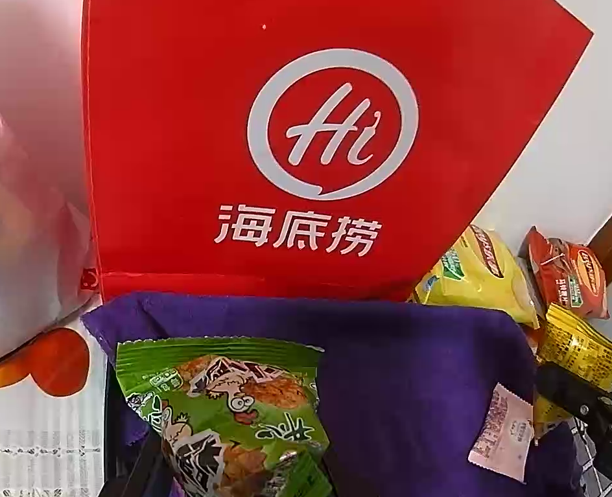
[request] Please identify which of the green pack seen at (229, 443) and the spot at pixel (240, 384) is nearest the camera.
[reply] I'd say the green pack seen at (229, 443).
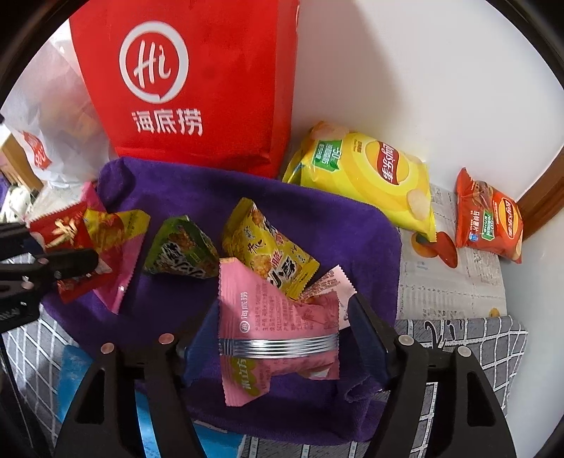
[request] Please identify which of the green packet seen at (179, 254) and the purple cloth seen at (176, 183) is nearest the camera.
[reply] I'd say the green packet.
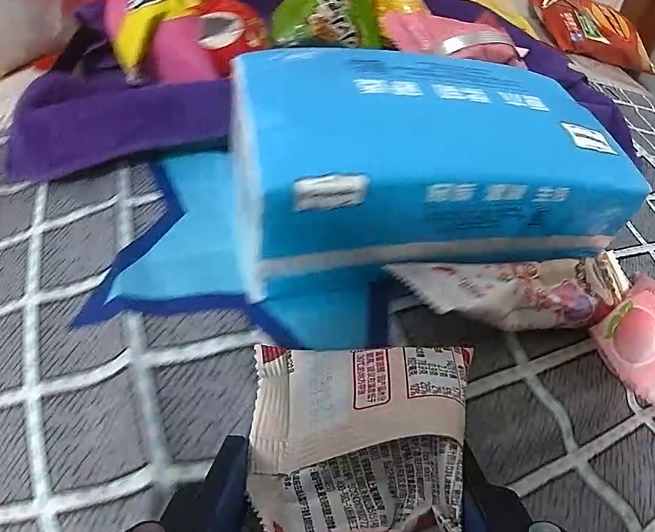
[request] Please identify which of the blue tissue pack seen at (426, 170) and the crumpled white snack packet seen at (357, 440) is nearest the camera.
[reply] I'd say the crumpled white snack packet.
